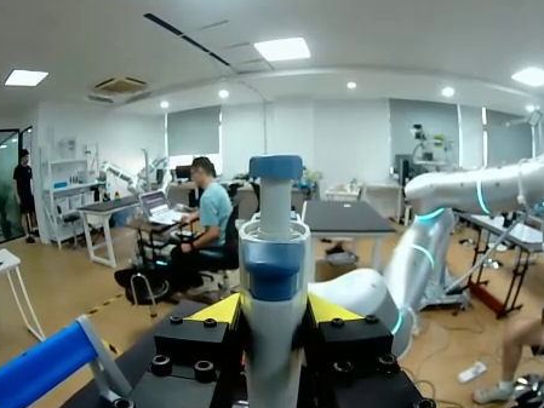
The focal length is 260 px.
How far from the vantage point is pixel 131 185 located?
2.583m

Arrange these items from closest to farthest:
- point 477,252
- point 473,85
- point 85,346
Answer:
1. point 85,346
2. point 477,252
3. point 473,85

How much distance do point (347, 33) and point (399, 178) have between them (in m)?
3.261

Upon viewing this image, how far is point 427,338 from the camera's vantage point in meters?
1.468

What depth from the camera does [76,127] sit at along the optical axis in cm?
370.6

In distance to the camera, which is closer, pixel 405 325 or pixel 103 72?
pixel 405 325

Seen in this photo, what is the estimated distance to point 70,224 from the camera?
3429 mm

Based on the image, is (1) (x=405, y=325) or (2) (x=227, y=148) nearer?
(1) (x=405, y=325)

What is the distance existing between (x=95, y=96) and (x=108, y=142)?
1202mm

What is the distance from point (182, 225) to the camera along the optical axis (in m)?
2.144

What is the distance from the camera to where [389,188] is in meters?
4.826

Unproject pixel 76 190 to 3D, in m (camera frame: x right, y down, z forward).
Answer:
(-3.603, -0.231, 3.763)

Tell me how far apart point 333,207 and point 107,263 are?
9.294ft

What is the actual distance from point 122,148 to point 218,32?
12.707ft

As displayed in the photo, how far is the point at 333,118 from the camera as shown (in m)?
4.957

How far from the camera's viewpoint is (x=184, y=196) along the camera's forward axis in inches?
213.93

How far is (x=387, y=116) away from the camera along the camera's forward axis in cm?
473.1

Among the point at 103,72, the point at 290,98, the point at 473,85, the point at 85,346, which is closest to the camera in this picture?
the point at 85,346

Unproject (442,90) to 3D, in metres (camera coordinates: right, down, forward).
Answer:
(3.068, -2.029, 3.544)

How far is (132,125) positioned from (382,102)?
551.9 centimetres

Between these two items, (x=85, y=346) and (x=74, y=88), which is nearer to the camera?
(x=85, y=346)

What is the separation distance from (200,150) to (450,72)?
5213mm

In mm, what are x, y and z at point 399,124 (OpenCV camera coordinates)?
(2642, -1651, 4705)
